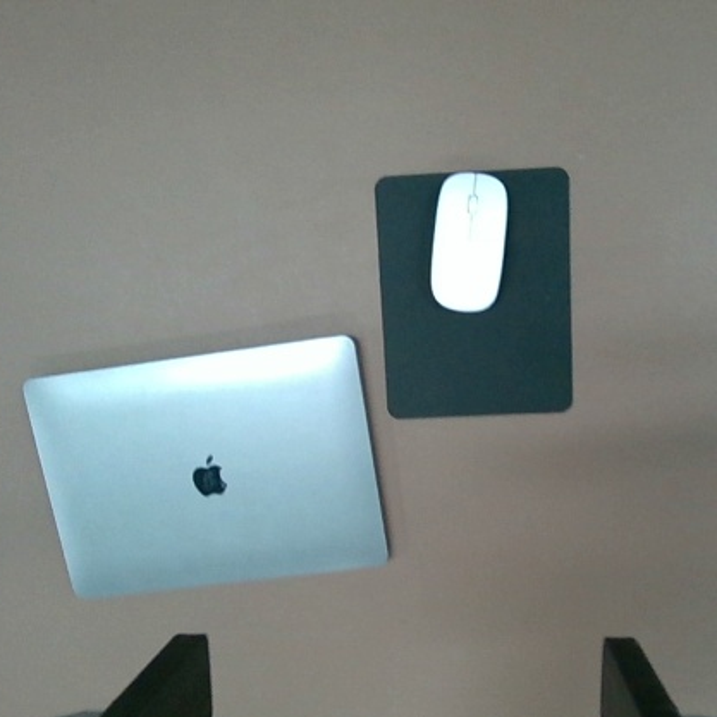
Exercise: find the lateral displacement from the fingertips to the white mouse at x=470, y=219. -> right by 2.8 centimetres
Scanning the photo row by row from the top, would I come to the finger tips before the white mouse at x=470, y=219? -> no
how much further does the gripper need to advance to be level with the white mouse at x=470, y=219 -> 40.4 centimetres
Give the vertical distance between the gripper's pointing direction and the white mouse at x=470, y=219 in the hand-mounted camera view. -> up by 19.3 centimetres
